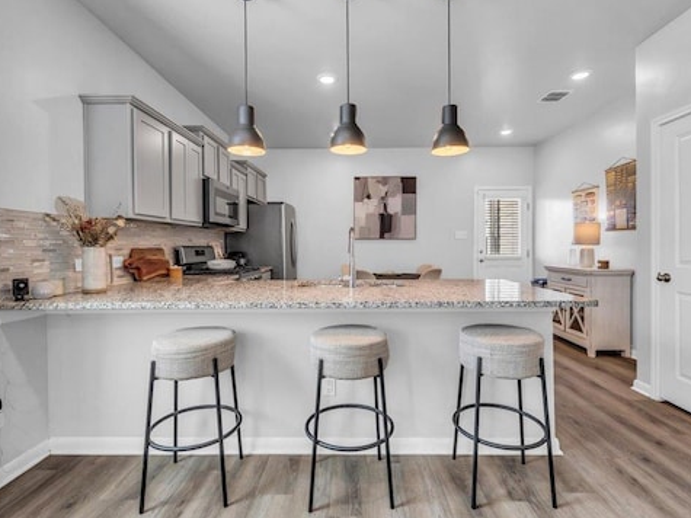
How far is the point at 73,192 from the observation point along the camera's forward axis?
2319 millimetres

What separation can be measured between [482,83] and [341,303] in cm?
289

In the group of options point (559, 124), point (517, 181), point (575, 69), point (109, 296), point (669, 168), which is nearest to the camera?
point (109, 296)

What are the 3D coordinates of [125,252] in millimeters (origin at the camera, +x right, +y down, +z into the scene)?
(-1636, -53, 2907)

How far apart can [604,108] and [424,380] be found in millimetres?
3937

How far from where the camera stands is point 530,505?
5.66ft

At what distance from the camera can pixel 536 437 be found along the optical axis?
6.96 ft

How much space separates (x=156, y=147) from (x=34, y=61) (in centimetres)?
77

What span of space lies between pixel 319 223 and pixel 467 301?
14.3ft

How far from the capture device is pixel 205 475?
6.57ft

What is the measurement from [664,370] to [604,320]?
111 centimetres

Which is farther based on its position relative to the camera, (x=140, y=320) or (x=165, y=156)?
(x=165, y=156)

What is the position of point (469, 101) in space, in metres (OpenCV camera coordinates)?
(1.31, -1.67, 4.01)

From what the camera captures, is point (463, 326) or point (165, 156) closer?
point (463, 326)

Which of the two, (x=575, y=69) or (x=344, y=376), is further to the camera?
(x=575, y=69)

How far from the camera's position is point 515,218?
5917 millimetres

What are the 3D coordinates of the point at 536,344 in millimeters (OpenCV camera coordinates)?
(851, 377, 1725)

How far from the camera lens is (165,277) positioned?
3.04 metres

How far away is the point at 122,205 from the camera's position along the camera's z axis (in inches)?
95.7

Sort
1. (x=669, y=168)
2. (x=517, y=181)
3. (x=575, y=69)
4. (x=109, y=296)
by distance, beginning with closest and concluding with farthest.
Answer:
(x=109, y=296)
(x=669, y=168)
(x=575, y=69)
(x=517, y=181)

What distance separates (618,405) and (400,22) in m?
3.05

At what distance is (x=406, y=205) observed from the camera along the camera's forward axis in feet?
19.4

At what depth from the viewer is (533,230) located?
5.91 meters
